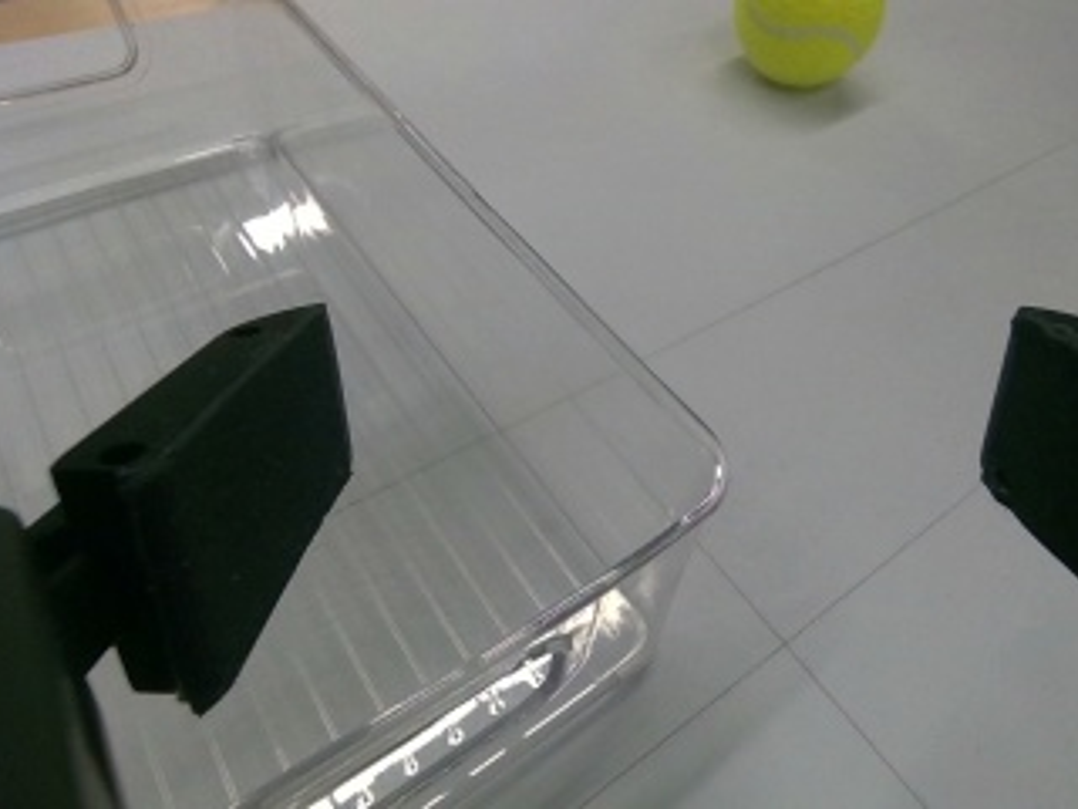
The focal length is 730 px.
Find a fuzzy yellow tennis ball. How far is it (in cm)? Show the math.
Pixel: (806, 38)
Endpoints: (742, 43), (870, 43)
Apparent size = 870 − 742 = 128 px
Real size ≈ 5.6 cm
Depth = focal length × real size ÷ apparent size = 730 × 5.6 ÷ 128 = 31.9 cm
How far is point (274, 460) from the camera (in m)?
0.080
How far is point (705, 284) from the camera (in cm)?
25.5
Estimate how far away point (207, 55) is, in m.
0.326
